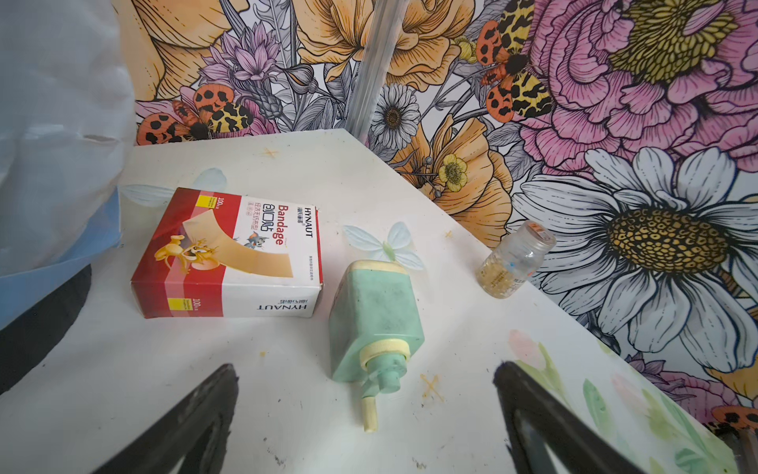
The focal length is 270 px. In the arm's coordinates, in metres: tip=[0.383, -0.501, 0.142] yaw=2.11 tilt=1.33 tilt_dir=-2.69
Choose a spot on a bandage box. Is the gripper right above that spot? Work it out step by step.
Bandage box: pixel (230, 260)
Spot straight below the gripper: (308, 461)
Error right in the image: about -0.089 m
Error up in the image: about 0.109 m
Image right, in the arm's axes = (cos(yaw), sin(yaw)) = (cos(2.11), sin(2.11)) = (-0.513, 0.858)
Image up, in the arm's axes = (-sin(yaw), cos(yaw)) = (-0.858, -0.513)
Move = error right * image right + error up * image up = -0.089 * (-0.513, 0.858) + 0.109 * (-0.858, -0.513) = (-0.048, -0.132) m
Goal = tip + move = (0.383, -0.501) + (-0.048, -0.132) = (0.335, -0.633) m
Length of the move = sqrt((-0.048)^2 + (-0.132)^2) = 0.140 m
Lined up (within 0.02 m)? 0.140 >= 0.02, so no
